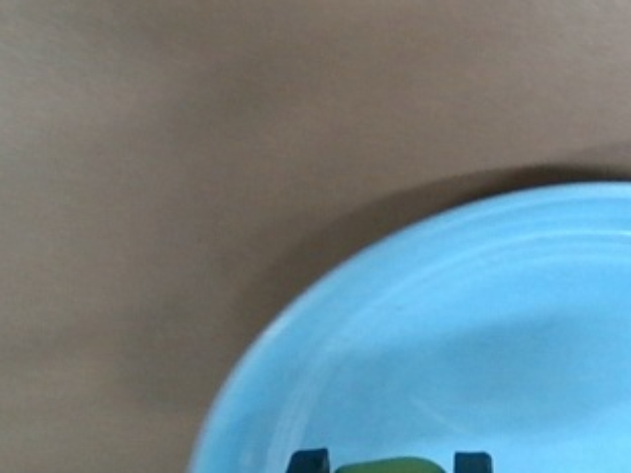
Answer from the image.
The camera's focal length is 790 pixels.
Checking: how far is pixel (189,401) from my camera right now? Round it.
Approximately 21 cm.

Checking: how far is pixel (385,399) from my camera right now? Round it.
Approximately 20 cm.

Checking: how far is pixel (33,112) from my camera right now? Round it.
Approximately 19 cm.

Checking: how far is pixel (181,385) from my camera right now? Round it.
Approximately 21 cm.

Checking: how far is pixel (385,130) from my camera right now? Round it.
Approximately 18 cm.

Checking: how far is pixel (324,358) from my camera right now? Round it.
Approximately 19 cm.

